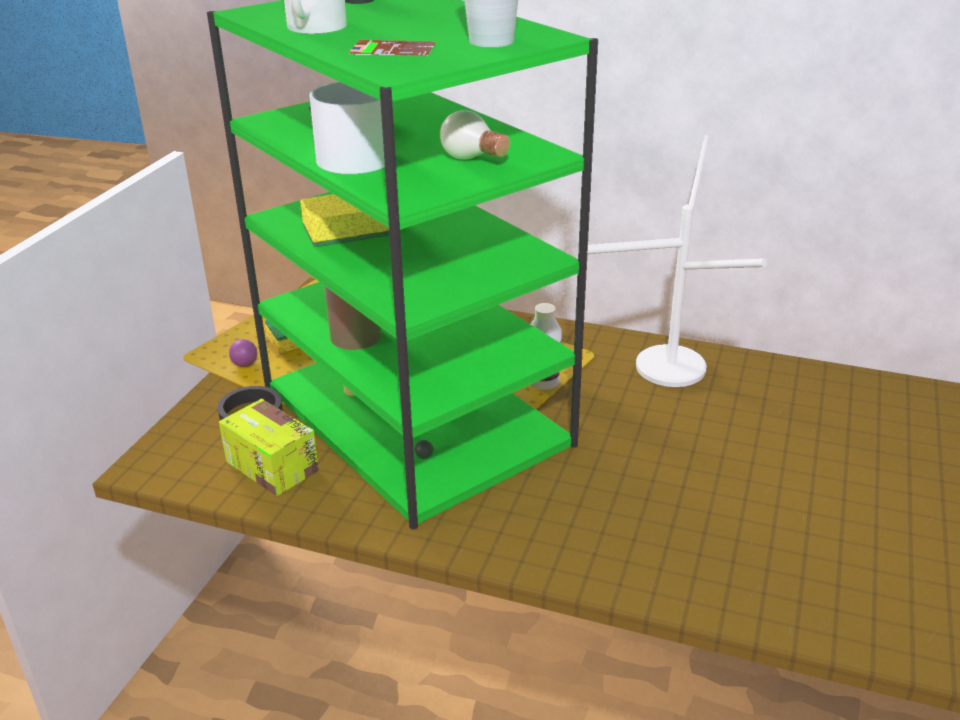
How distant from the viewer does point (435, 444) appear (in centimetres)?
137.7

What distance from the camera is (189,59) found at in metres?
2.763

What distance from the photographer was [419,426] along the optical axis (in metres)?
1.187

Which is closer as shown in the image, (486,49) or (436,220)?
(486,49)

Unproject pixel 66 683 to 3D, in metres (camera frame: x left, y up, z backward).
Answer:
(0.726, -0.568, -1.743)

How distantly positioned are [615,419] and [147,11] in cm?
198.9

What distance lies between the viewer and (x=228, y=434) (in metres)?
1.337

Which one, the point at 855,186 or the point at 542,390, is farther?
the point at 855,186

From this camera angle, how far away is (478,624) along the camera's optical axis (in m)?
2.036

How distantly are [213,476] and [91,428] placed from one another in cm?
45.3

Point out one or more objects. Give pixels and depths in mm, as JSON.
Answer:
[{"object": "box", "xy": [269, 446], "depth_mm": 1292}, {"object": "ball", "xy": [423, 449], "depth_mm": 1334}]

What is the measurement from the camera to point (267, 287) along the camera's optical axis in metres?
3.095

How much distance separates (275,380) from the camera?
1517 millimetres

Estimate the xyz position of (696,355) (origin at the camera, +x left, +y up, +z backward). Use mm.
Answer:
(-342, 7, -1569)

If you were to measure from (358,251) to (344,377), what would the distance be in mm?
163

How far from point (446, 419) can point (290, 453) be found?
0.233 m

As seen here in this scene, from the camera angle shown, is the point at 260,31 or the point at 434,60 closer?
the point at 434,60

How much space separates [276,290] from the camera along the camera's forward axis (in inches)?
121.61
